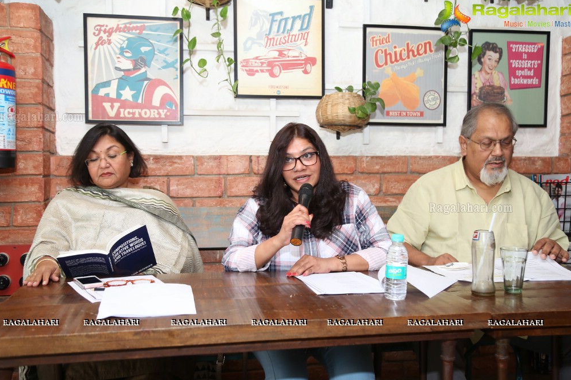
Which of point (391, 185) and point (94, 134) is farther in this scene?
point (391, 185)

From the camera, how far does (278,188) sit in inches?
71.2

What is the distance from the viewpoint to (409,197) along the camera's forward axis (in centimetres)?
209

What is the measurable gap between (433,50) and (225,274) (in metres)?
1.83

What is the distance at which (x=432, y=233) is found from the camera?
2025mm

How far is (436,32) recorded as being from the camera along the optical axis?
2.59 meters

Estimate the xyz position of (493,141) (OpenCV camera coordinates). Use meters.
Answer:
(0.91, -0.21, 1.98)

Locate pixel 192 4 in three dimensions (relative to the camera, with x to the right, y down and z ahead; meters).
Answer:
(-0.49, -0.98, 2.39)

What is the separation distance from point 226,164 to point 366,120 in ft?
2.56

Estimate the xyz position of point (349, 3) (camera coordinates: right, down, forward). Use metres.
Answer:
(0.36, -1.04, 2.54)

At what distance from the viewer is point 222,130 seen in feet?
8.12

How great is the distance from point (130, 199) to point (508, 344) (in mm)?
1549

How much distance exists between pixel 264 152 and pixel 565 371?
167 cm

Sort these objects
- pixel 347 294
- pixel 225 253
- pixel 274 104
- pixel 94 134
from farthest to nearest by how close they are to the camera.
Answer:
pixel 274 104 > pixel 94 134 > pixel 225 253 > pixel 347 294

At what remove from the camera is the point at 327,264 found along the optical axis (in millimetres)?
1570

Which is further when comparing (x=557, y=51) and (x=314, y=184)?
(x=557, y=51)

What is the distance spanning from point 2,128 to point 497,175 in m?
2.16

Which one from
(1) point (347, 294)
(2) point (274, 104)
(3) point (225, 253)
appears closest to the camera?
(1) point (347, 294)

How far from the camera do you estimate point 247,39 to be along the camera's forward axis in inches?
95.9

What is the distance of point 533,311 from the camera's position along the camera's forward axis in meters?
1.13

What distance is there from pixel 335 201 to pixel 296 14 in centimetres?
122

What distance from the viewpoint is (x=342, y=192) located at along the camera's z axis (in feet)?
5.97

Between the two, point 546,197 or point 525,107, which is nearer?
point 546,197
